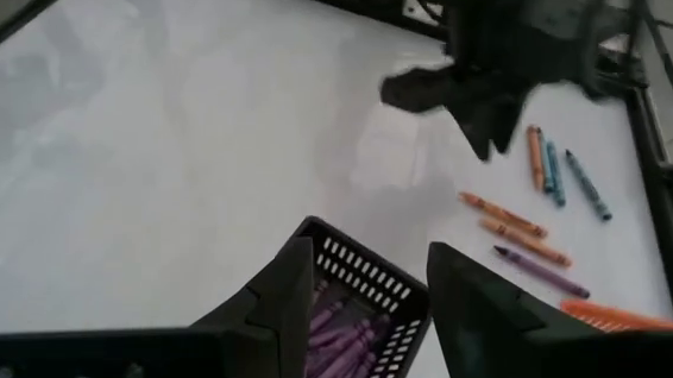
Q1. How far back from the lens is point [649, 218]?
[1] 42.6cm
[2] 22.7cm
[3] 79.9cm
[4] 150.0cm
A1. [1]

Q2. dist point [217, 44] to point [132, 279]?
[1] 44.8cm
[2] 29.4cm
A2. [2]

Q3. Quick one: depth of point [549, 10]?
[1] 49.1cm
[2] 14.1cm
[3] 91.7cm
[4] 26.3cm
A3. [4]

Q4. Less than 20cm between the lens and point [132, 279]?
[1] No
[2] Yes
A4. [1]

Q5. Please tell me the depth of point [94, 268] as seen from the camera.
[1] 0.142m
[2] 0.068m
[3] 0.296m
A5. [3]

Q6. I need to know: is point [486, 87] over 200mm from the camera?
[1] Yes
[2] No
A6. [1]

